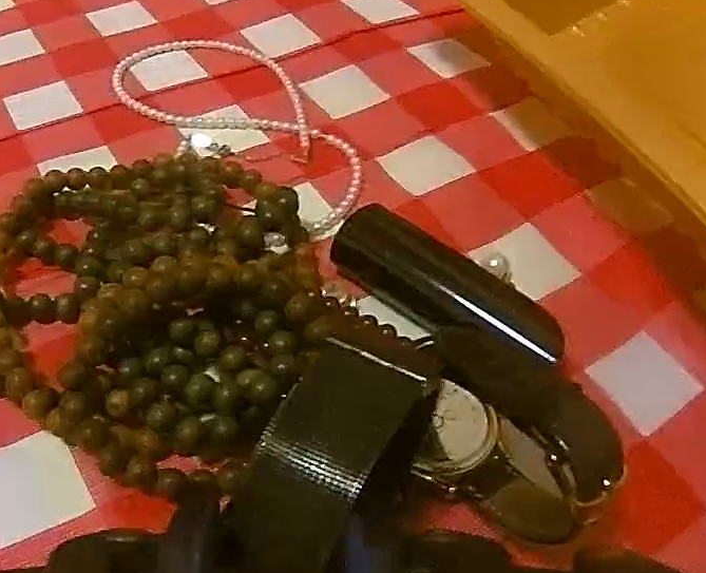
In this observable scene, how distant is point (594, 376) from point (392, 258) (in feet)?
0.218

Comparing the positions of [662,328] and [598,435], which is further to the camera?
[662,328]

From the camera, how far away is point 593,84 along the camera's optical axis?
224 mm

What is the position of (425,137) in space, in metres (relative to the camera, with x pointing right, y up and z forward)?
(0.027, 0.054, 0.284)

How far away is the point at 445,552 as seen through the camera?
3.85 inches

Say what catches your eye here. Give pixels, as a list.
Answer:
- pearl necklace [241, 106]

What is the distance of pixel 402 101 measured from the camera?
0.978 ft

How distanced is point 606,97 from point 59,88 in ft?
0.672

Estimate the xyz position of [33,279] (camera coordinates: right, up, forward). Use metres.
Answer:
(-0.094, 0.003, 0.220)

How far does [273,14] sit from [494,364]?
230 millimetres

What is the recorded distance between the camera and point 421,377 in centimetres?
14.9

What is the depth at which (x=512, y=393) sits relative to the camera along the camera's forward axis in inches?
6.40

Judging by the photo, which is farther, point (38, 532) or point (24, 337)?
point (24, 337)

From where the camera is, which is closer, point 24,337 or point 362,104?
point 24,337

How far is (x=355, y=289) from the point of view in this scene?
22.9cm

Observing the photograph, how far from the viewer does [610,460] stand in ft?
0.484

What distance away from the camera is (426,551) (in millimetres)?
101

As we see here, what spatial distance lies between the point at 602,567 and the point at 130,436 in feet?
0.405
